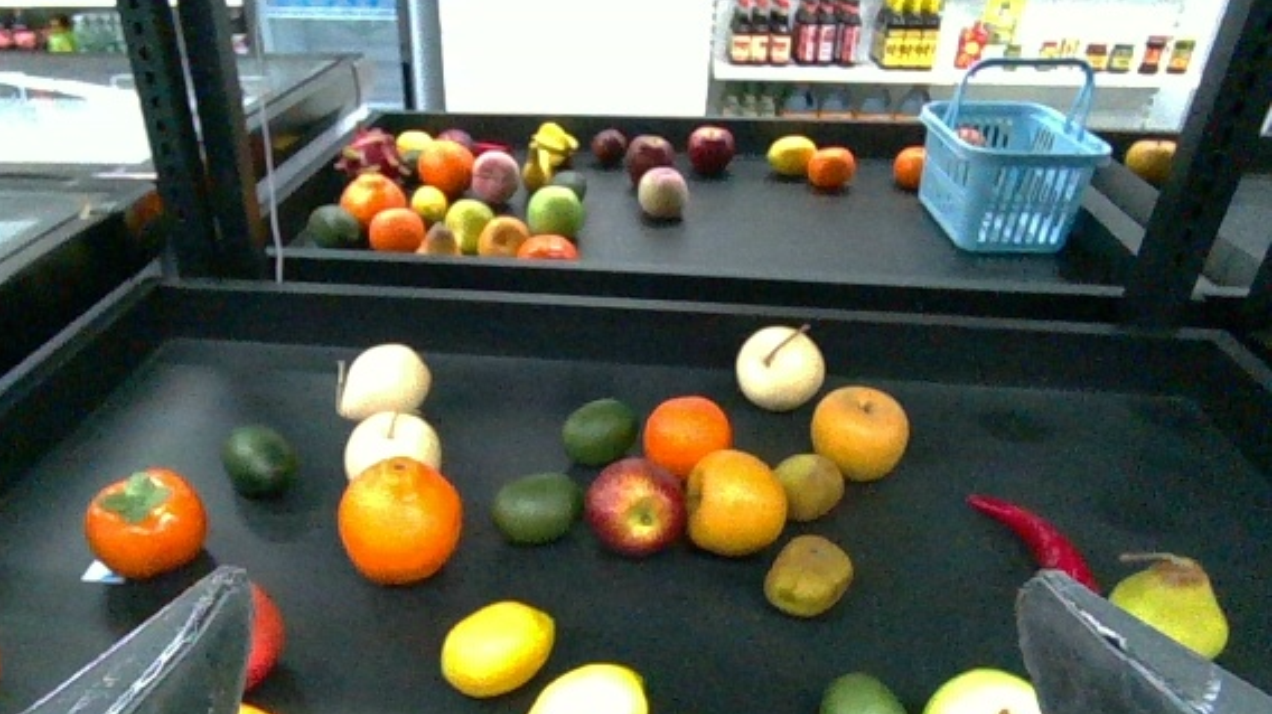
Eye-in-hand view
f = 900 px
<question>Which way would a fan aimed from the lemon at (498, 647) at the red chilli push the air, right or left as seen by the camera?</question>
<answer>right</answer>
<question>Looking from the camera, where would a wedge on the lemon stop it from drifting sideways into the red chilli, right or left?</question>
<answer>right</answer>
